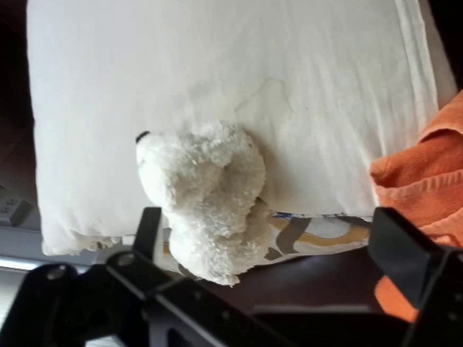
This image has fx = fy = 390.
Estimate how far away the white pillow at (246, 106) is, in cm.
37.5
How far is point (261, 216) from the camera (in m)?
0.371
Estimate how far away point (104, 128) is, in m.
0.387
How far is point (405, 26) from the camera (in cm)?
33.4
